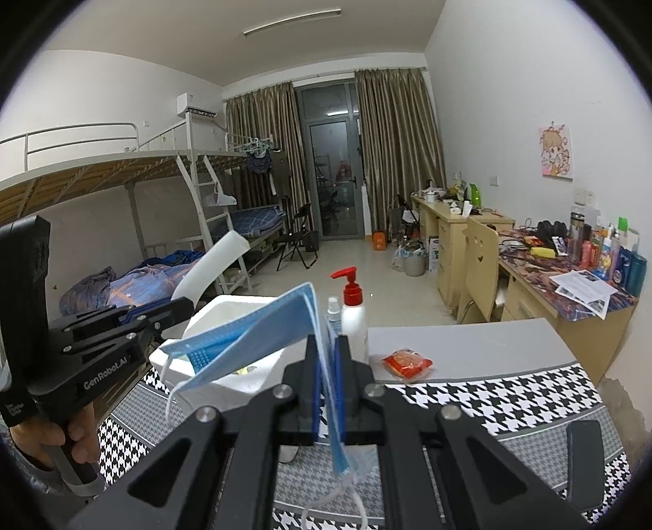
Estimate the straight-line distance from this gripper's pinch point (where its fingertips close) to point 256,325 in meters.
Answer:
0.039

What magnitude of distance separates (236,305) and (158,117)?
3306 mm

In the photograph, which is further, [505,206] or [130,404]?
[505,206]

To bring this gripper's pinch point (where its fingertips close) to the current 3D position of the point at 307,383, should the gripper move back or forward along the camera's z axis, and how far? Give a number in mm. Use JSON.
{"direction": "back", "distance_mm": 45}

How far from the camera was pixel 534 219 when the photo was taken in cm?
116.9

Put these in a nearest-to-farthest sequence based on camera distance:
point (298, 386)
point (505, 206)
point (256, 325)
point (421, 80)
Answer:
point (298, 386) → point (256, 325) → point (505, 206) → point (421, 80)

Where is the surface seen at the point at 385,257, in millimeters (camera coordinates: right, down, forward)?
(743, -255, 3081)

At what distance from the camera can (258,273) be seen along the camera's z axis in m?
3.065

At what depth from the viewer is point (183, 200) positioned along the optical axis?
274.5 centimetres

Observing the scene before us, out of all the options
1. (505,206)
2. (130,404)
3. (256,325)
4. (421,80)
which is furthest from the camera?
(421,80)

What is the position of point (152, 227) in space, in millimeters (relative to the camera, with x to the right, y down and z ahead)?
(-1959, -569, 2278)

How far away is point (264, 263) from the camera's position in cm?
336.5

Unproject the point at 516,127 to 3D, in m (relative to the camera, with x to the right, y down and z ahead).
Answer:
(1.327, -1.051, 1.118)

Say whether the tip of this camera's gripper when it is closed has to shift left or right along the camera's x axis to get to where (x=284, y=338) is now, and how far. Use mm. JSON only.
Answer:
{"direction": "left", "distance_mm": 23}

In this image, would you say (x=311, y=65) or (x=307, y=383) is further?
(x=311, y=65)

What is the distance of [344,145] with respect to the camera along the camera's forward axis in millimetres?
3486

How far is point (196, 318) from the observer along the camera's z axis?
331 millimetres

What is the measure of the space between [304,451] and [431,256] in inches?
96.30

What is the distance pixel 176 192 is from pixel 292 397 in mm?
3345

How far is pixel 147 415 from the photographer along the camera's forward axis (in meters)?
0.323

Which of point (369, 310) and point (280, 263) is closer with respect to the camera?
point (369, 310)

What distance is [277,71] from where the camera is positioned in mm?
2970

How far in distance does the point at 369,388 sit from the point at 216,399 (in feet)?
0.695

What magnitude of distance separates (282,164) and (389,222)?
69.53 inches

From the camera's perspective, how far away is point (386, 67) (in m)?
2.667

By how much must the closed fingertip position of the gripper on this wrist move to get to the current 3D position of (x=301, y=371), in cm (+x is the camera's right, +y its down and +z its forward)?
(-1.1, -0.1, -3.8)

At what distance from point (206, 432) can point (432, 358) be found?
0.443 meters
